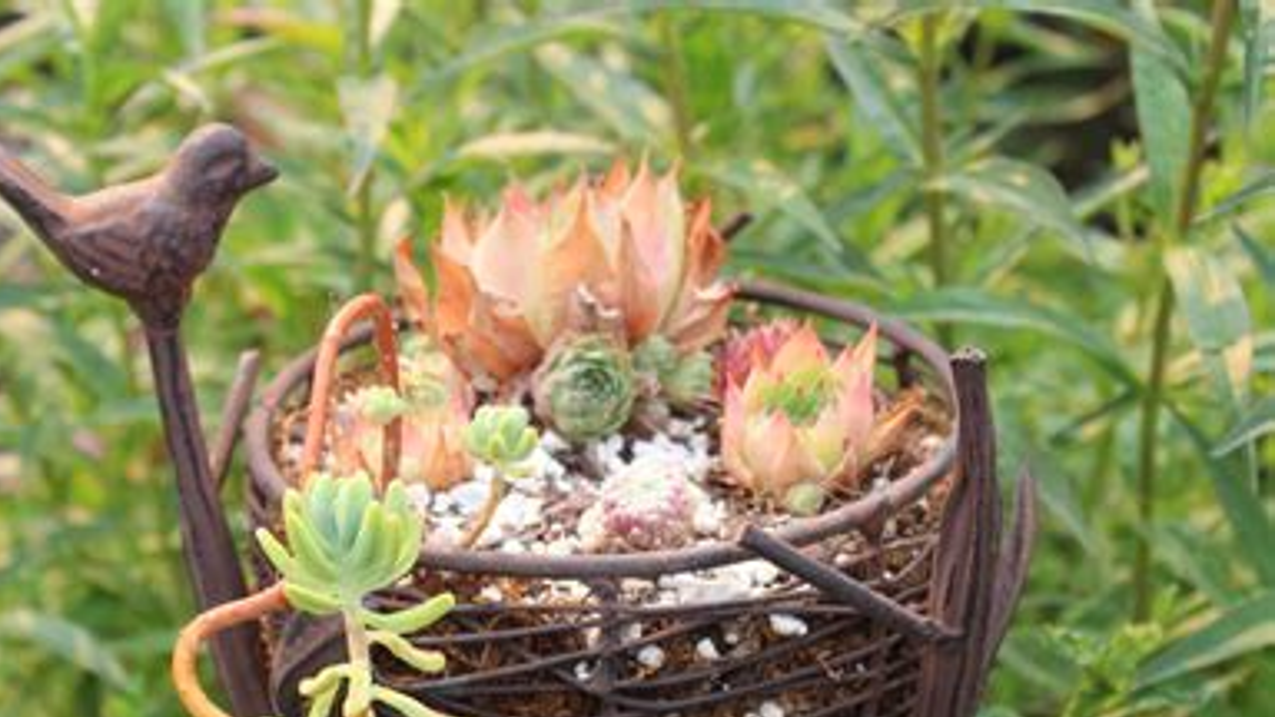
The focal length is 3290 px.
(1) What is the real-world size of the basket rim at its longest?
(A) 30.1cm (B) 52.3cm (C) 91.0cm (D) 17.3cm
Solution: (D)
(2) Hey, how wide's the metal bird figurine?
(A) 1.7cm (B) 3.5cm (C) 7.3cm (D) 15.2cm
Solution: (B)
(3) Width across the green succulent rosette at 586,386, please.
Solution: 2.6cm
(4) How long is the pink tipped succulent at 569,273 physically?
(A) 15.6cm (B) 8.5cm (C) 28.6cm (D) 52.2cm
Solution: (B)
